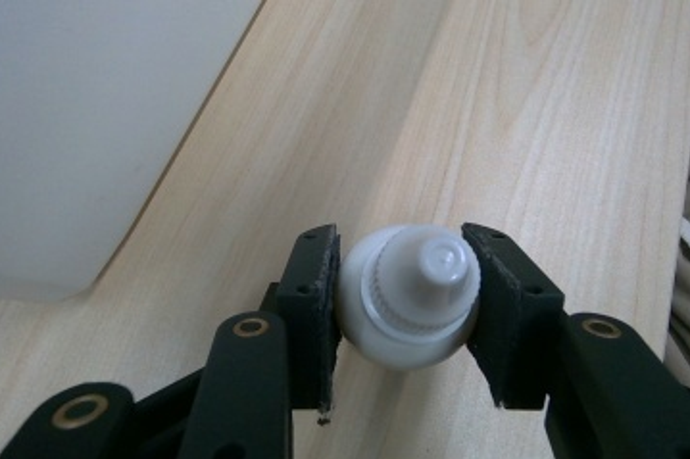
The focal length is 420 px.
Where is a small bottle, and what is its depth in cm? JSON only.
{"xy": [410, 267], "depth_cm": 7.7}
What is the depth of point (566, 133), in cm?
15.7
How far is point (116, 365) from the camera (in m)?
0.13
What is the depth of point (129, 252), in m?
0.14
